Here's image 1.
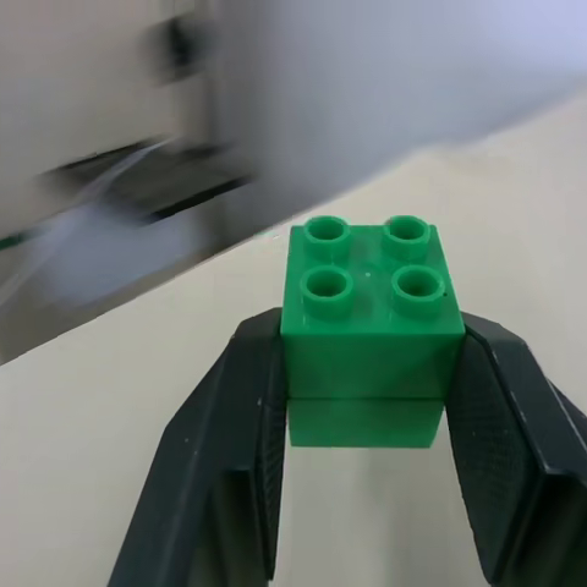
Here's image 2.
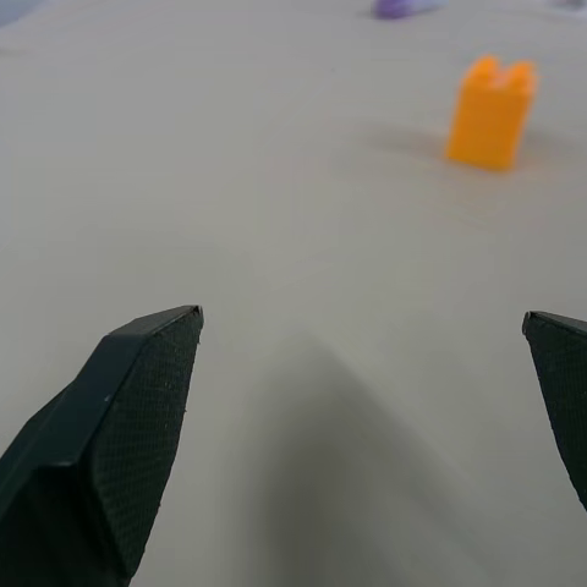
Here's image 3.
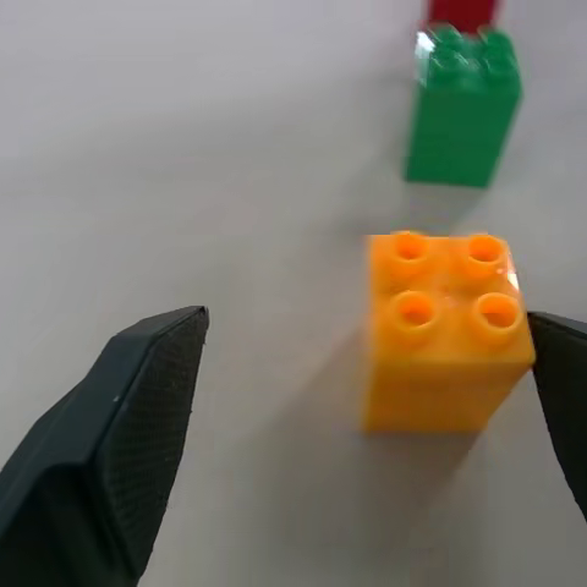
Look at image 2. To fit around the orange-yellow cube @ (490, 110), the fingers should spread 1.2 inches.
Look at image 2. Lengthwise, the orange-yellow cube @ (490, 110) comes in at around 1.8 inches.
